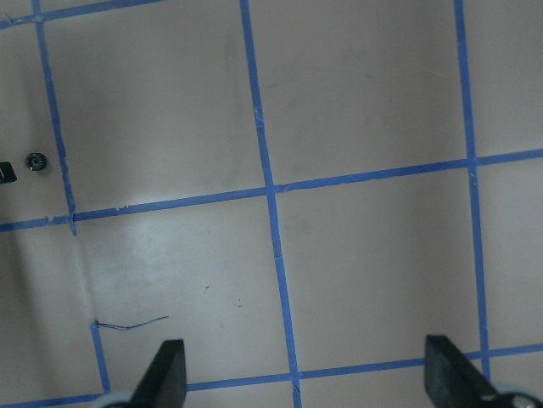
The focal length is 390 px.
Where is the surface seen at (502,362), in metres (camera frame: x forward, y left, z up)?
(0.492, -0.287, -0.198)

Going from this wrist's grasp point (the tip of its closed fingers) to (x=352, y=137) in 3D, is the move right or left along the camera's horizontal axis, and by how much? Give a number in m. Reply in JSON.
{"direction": "right", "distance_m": 0.082}

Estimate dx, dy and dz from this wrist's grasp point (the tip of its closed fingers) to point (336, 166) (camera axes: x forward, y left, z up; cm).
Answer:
(31.1, -6.3, 10.3)

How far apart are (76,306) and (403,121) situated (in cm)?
46.7

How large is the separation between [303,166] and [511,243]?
26.7 cm

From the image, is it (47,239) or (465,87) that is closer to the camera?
(465,87)

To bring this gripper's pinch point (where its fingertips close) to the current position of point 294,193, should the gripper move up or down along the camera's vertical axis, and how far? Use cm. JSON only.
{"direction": "up", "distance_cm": 7.1}

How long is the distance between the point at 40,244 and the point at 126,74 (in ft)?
0.788

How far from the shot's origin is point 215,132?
18.58 inches

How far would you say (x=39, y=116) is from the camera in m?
0.479

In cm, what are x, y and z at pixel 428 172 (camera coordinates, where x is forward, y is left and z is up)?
(46.7, -18.4, 3.8)

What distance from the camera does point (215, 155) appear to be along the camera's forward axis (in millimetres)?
476

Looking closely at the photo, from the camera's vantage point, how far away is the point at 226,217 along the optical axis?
1.589 ft

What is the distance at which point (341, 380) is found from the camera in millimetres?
505

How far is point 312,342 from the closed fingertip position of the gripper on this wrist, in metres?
0.362

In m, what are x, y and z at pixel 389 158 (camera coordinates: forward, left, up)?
(0.467, -0.137, 0.054)

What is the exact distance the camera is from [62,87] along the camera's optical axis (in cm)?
47.3

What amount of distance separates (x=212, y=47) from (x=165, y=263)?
0.879 feet

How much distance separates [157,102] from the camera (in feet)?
1.544

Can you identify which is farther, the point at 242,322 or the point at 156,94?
the point at 242,322

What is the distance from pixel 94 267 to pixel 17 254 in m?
0.102

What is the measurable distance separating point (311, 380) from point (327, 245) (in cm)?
17.8

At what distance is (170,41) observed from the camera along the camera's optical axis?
0.461 metres

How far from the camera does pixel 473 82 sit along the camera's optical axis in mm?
452
